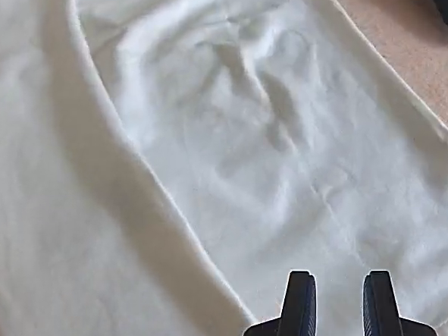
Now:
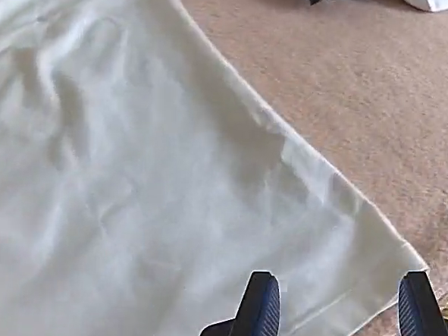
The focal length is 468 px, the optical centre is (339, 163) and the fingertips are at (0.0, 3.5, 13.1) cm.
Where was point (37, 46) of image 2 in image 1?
[236, 44]
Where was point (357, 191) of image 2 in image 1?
out of view
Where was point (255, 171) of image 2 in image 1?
[441, 175]
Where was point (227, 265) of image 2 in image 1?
[430, 243]
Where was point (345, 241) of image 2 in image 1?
out of view
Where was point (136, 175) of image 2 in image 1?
[349, 166]
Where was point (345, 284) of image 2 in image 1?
out of view
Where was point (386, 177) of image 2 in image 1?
out of view
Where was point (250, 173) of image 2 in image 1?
[437, 176]
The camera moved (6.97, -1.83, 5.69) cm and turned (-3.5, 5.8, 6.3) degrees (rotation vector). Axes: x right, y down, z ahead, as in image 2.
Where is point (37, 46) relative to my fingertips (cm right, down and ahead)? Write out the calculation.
Match in image 1: (236, 44)
Lens distortion: too large to triangulate
Estimated depth: about 22.5 cm
Right of the camera: about -17.6 cm
Down from the camera: about -6.8 cm
Offset = (right, down, depth) - fingertips = (-17.6, -6.8, 22.5) - (0.0, 3.5, 13.1) = (-17.6, -10.3, 9.4) cm
If I closed now, would that point be between the fingertips? no
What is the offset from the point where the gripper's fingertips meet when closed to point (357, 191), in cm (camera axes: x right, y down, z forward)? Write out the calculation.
Match in image 1: out of view, so can't triangulate
Estimated depth: about 22.5 cm
Right of the camera = (x - centre x) * depth / focal length = (357 - 339) * 22.5 / 468 = 0.9 cm
Down from the camera = (y - centre y) * depth / focal length = (191 - 163) * 22.5 / 468 = 1.3 cm
Offset = (right, down, depth) - fingertips = (0.9, 1.3, 22.5) - (0.0, 3.5, 13.1) = (0.9, -2.2, 9.4) cm
If I closed now, would that point be between the fingertips? no
